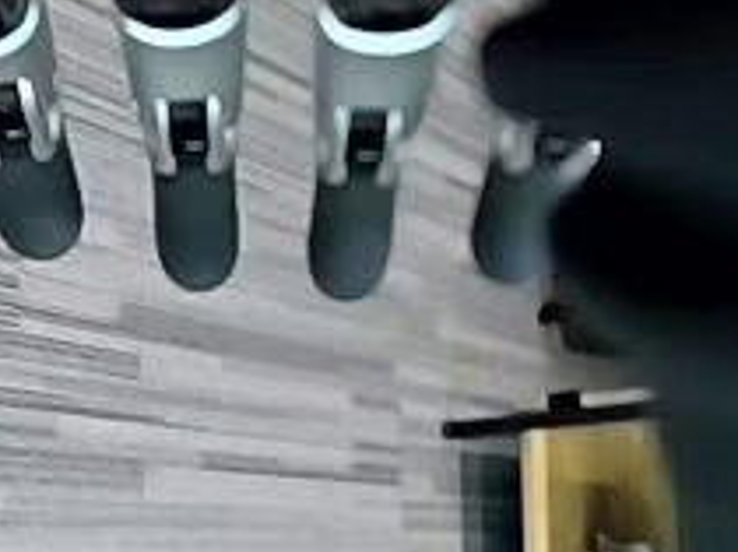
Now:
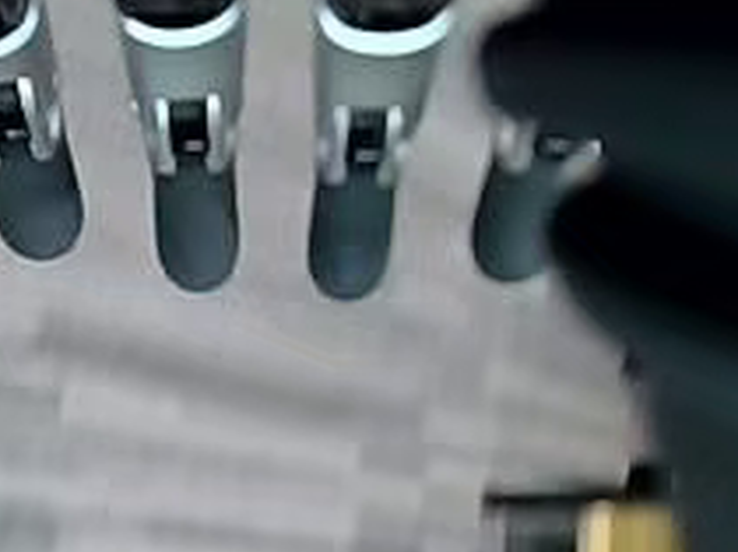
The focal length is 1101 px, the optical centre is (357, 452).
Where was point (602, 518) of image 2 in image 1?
[539, 441]
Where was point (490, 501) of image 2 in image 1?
[448, 428]
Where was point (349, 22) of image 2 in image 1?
on the gripper
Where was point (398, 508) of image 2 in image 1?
[381, 438]
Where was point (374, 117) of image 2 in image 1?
on the gripper
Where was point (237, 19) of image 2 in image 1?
on the gripper
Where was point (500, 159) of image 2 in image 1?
on the gripper
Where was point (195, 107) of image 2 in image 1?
on the gripper
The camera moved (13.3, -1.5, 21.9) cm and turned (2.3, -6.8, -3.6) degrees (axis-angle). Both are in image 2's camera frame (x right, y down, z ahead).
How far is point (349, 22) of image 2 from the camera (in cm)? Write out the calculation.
In image 1: it moves with the camera, so can't triangulate
Depth by eye ≈ 11.4 cm
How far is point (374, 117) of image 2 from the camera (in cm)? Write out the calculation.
In image 1: it moves with the camera, so can't triangulate
Depth by eye ≈ 13.3 cm
